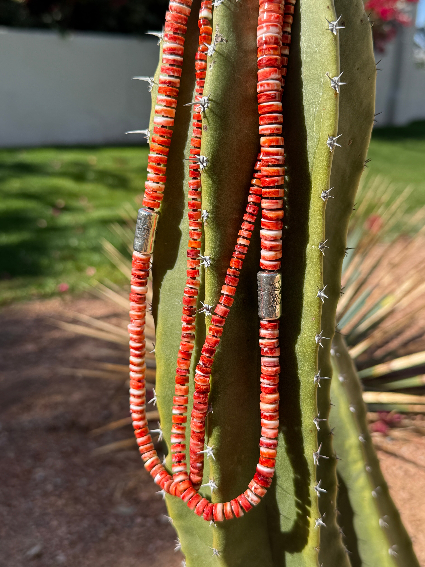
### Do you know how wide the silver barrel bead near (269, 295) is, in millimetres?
About 9 mm across.

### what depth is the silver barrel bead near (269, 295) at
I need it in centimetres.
Around 30.8 cm.

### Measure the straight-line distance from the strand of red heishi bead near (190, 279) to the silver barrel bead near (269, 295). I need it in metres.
They're about 0.039 m apart.

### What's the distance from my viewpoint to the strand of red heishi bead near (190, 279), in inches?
Approximately 12.9 in.

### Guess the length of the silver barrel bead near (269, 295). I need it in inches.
Estimated 0.7 in.

